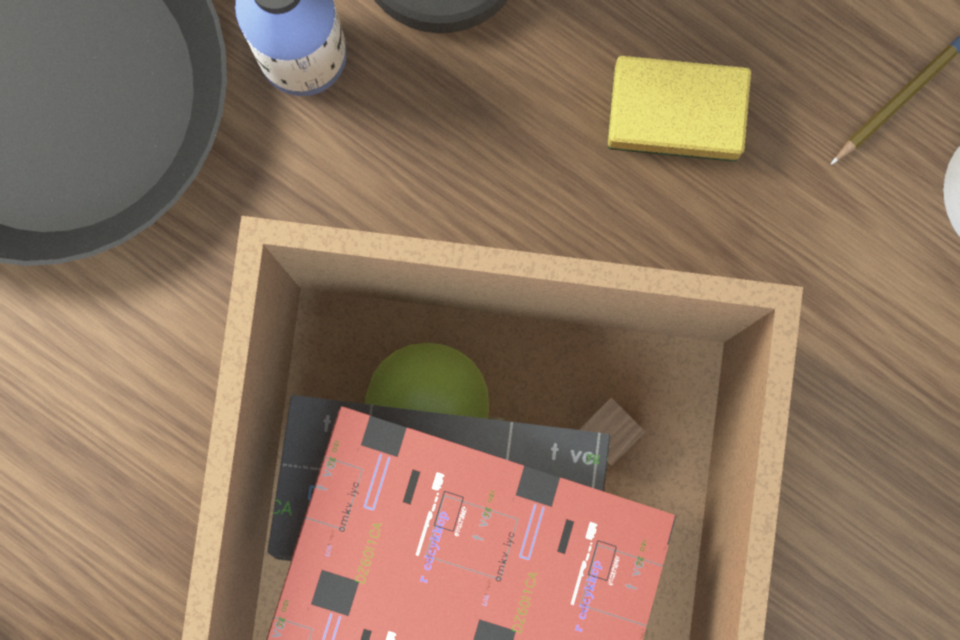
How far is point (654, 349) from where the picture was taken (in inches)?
48.80

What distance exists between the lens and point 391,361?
117.6cm

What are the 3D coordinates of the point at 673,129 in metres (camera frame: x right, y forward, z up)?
(0.122, 1.223, 0.120)

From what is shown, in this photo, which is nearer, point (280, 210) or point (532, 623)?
point (532, 623)

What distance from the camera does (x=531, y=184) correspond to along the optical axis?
125.2 centimetres

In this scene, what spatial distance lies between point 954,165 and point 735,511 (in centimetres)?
30.2

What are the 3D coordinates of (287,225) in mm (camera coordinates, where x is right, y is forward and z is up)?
(-102, 1028, 50)

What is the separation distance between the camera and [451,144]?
1255mm

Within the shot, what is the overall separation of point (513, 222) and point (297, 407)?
0.215 m

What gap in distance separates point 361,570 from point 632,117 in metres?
0.352

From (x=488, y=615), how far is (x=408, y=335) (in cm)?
23.7

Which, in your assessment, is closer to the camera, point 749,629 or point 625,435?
point 749,629

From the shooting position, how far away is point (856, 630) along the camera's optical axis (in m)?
1.226

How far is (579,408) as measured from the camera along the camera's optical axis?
4.055 feet

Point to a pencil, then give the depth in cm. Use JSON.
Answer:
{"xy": [900, 98], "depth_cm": 125.0}

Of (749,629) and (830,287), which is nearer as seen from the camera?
(749,629)

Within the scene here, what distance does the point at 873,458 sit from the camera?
48.66 inches

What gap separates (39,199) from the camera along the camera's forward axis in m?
1.247
